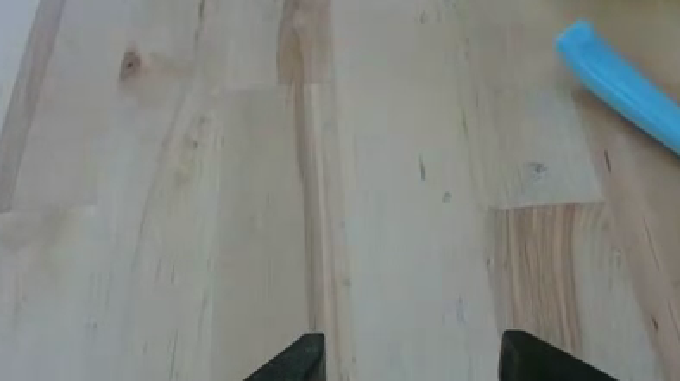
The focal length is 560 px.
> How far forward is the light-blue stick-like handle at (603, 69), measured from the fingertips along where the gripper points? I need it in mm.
About 111 mm
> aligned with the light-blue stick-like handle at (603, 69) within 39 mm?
No
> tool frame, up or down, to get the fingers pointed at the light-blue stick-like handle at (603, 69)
Up
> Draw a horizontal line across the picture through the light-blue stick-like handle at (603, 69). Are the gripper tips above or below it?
Below
